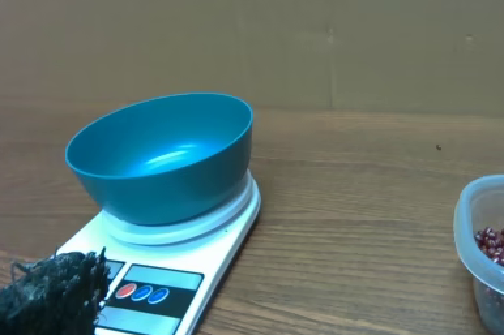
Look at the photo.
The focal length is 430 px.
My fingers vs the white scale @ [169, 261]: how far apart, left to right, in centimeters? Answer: Left 11.8 cm
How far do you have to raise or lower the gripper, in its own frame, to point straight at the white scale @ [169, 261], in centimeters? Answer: Down 17.5 cm
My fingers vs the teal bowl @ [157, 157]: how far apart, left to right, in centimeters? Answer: Left 16.9 cm
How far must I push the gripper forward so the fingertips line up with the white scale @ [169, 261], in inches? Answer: Roughly 7.5 in
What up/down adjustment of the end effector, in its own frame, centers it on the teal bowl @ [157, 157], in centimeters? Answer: Down 15.4 cm
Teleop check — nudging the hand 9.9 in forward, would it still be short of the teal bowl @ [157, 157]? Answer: Yes
